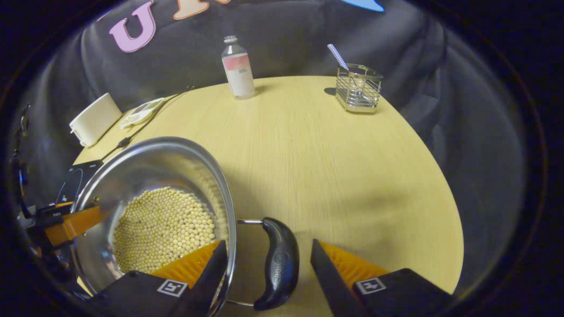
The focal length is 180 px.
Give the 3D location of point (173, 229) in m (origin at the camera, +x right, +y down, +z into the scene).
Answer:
(-0.130, 0.094, 0.158)

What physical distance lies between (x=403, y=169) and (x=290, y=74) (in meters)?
0.476

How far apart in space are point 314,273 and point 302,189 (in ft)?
0.390

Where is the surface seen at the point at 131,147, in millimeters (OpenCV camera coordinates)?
(-202, -24, 164)

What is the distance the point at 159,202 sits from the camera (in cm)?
18.1

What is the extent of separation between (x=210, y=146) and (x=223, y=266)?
0.761 feet

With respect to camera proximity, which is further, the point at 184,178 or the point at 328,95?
the point at 328,95

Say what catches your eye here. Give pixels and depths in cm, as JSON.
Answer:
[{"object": "pot", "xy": [154, 164], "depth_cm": 18.1}]

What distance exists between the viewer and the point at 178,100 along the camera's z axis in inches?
18.04

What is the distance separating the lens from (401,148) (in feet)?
0.868

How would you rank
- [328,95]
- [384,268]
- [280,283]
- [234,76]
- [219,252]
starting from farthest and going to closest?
[328,95] > [234,76] > [384,268] > [219,252] > [280,283]

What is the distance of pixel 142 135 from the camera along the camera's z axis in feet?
1.089

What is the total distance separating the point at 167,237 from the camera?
0.490 feet

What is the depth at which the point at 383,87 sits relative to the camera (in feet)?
1.678

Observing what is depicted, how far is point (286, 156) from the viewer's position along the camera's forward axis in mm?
256

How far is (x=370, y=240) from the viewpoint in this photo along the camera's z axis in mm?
159

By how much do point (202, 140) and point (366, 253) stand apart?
1.075 feet

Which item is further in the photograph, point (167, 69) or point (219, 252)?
point (167, 69)
